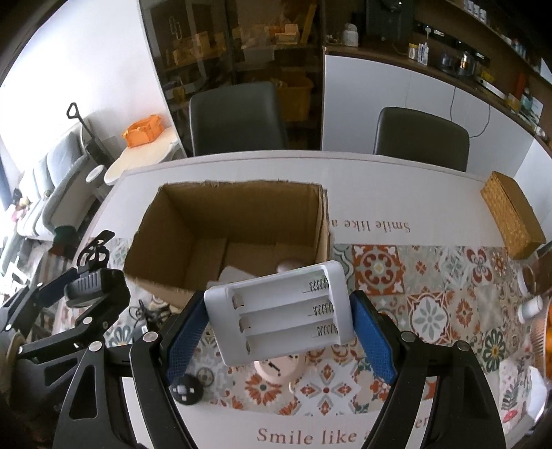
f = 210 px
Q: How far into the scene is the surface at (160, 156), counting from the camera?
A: Depth: 43.1in.
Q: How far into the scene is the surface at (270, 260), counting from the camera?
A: Depth: 14.3in.
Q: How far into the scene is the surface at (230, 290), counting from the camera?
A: Depth: 4.1in.
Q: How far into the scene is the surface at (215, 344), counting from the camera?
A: Depth: 11.6in.
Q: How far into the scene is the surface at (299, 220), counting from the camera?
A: Depth: 12.0in.
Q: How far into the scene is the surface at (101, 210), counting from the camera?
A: Depth: 20.0in.
